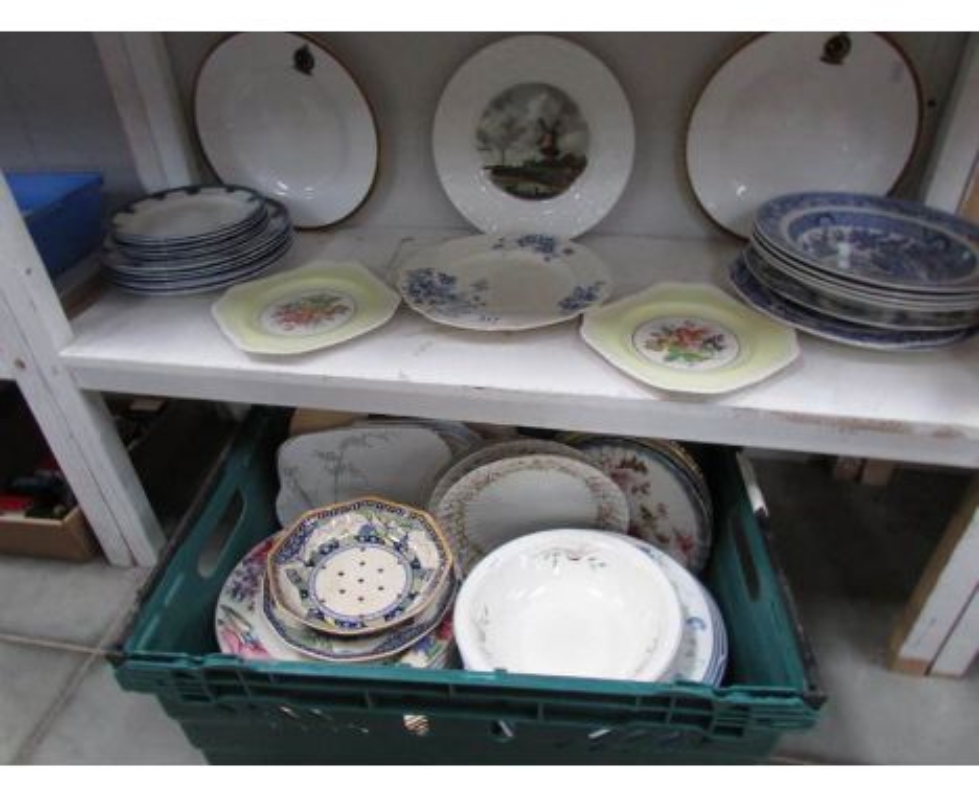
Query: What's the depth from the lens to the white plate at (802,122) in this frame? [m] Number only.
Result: 1.105
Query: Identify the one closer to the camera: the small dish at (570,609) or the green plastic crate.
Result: green plastic crate
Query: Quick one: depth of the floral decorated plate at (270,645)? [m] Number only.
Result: 1.052
